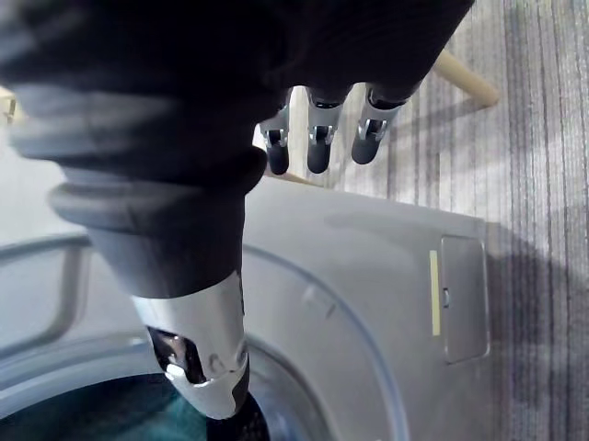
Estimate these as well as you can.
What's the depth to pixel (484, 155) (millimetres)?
About 434 millimetres.
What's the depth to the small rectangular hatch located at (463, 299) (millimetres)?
About 369 millimetres.
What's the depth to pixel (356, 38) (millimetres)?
About 60 millimetres.
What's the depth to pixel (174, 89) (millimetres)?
About 42 millimetres.
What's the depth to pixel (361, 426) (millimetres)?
About 265 millimetres.
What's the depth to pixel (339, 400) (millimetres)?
About 256 millimetres.
